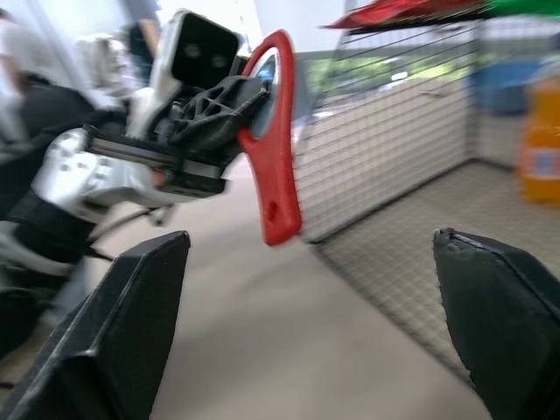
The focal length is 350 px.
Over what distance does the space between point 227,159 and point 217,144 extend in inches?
0.90

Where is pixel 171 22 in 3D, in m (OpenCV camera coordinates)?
(-0.065, -0.116, 0.213)

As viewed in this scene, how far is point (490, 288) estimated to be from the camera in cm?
7.3

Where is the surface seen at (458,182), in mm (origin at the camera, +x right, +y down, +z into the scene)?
(213, -30, 399)

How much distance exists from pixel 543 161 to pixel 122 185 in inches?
14.24

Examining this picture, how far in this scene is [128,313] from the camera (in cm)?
6.4

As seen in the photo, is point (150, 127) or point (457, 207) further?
point (457, 207)

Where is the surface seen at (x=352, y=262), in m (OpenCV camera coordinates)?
(0.075, 0.052, 0.337)

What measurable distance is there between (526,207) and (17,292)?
0.48m

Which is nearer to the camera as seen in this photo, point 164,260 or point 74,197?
point 164,260

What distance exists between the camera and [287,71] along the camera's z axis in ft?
0.47

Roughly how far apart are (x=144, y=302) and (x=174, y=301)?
17 mm

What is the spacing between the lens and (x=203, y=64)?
223mm

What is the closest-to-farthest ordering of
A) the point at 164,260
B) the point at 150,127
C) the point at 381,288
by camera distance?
the point at 164,260
the point at 150,127
the point at 381,288

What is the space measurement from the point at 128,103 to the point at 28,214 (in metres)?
0.13

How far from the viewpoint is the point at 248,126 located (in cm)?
15.9

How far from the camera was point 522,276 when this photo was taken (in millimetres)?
67

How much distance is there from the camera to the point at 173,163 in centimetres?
18.9

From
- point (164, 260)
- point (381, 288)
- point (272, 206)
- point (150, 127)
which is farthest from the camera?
point (381, 288)

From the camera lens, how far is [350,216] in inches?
15.55

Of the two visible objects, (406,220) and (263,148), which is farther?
(406,220)

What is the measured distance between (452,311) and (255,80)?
0.12 meters

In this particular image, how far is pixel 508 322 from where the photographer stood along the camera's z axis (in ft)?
0.22
